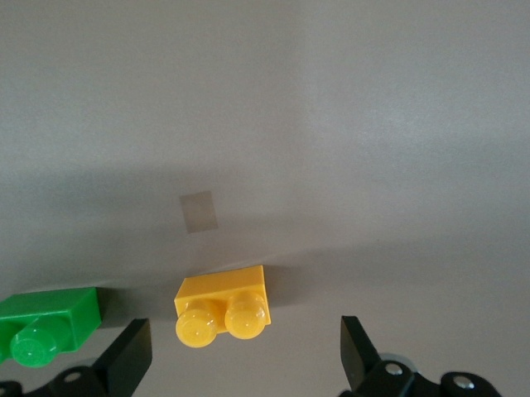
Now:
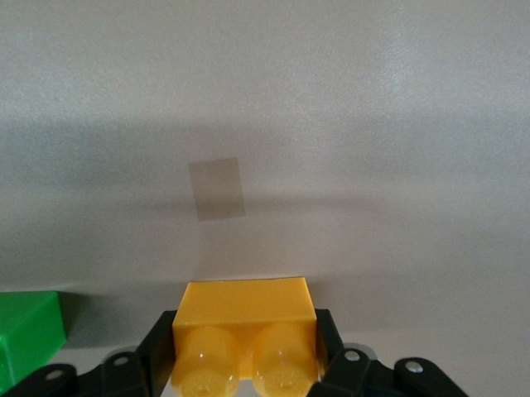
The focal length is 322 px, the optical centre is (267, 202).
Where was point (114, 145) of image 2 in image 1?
[131, 188]
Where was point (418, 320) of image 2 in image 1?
[346, 296]
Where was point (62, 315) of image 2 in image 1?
[98, 304]
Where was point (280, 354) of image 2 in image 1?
[238, 311]
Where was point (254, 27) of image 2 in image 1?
[215, 110]
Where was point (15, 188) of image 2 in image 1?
[68, 219]
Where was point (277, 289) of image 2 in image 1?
[242, 276]
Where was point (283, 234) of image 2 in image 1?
[245, 239]
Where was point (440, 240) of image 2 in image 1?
[354, 238]
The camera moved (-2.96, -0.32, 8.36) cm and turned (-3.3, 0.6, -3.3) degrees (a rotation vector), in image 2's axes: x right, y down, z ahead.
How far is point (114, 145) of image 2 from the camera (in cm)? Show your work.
Same point in image 1: (131, 188)
Lens distortion: small
Without the rotation = (131, 188) rotated by (3.3, -0.6, 3.3) degrees = (128, 161)
Parallax in y = 161 - 145 = 16 px
Pixels from centre = 161 - 202 = -41 px
Depth = (focal length * move down - pixels from centre * move ahead) / parallax = (322 * (-0.32) - (-41) * 8.36) / 16 = (-103.04 - (-342.76)) / 16 = 239.72 / 16 = 15.0 cm
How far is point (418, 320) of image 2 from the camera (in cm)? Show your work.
Same point in image 1: (346, 296)
Lens distortion: small
Without the rotation = (346, 296) rotated by (3.3, -0.6, 3.3) degrees = (336, 280)
Parallax in x = 336 - 418 = -82 px
Pixels from centre = 336 - 267 = 69 px
Depth = (focal length * move right - pixels from centre * move ahead) / parallax = (322 * (-2.96) - 69 * 8.36) / (-82) = (-953.12 - 576.84) / (-82) = -1529.96 / (-82) = 18.7 cm
